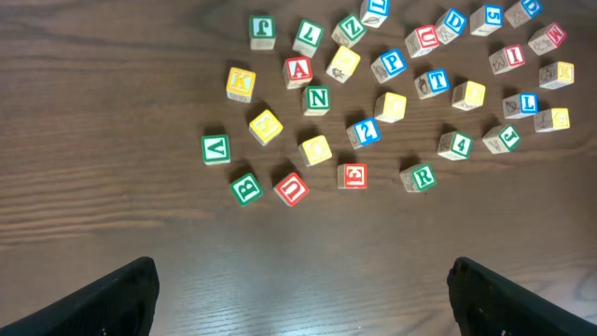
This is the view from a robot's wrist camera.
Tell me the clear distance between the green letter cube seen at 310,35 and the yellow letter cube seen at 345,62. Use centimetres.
2.3 centimetres
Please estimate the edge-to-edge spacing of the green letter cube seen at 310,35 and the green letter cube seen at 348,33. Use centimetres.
2.0 centimetres
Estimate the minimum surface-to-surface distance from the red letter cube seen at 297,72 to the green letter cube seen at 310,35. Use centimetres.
1.5 centimetres
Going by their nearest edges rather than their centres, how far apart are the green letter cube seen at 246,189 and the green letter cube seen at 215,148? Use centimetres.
2.2 centimetres
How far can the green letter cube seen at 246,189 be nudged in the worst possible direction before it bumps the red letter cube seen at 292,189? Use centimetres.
1.7 centimetres
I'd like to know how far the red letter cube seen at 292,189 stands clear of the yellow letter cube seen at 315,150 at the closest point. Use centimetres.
1.9 centimetres
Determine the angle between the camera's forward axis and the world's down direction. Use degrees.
12 deg
